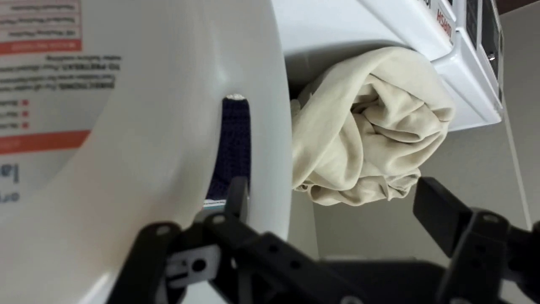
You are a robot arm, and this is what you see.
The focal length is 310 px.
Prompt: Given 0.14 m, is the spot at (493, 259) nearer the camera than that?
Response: Yes.

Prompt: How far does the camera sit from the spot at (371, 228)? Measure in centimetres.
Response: 105.6 cm.

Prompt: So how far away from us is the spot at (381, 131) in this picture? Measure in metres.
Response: 0.521 m.

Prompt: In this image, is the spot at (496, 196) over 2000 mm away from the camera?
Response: No.

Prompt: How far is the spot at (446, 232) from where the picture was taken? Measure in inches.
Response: 5.2 in.

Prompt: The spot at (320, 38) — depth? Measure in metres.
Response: 0.320 m.

